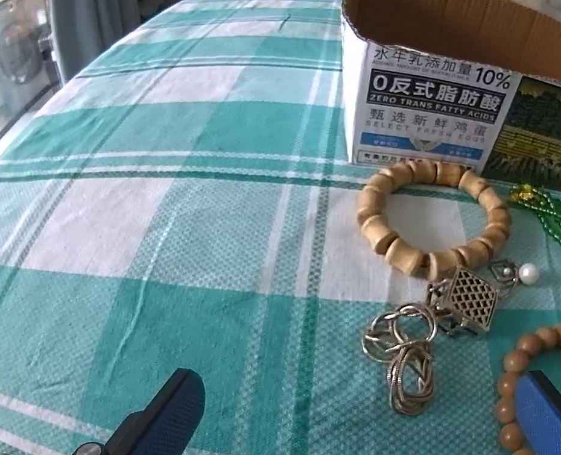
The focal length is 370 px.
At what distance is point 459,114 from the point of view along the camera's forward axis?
0.610ft

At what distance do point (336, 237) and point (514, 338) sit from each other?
0.327ft

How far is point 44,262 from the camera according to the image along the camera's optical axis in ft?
0.589

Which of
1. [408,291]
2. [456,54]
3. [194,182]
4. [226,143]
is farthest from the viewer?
[456,54]

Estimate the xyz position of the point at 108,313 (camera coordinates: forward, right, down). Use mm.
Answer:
(157, -81, 37)

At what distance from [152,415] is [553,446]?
0.102 metres

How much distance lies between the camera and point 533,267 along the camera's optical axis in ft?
0.507

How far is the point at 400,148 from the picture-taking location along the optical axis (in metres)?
0.211

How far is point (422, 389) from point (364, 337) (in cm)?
3.2

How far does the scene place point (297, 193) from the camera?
0.680 ft

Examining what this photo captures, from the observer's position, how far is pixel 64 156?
25.0 centimetres

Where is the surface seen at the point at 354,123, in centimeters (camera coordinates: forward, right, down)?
(20.5, 4.0, -6.0)

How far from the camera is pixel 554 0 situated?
5.704ft

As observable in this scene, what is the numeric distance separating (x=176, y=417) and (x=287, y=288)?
83 millimetres

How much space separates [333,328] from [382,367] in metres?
0.026

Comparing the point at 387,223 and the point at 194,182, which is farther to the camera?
the point at 194,182

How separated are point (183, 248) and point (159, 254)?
13mm

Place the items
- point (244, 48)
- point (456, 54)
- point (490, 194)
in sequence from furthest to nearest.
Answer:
point (244, 48), point (456, 54), point (490, 194)

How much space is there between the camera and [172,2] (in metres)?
1.892

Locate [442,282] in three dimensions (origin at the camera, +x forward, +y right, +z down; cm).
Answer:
(14.6, 6.8, 2.3)

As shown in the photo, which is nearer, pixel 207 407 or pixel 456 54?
pixel 207 407

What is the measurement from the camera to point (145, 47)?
411mm

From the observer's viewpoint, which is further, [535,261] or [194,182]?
[194,182]
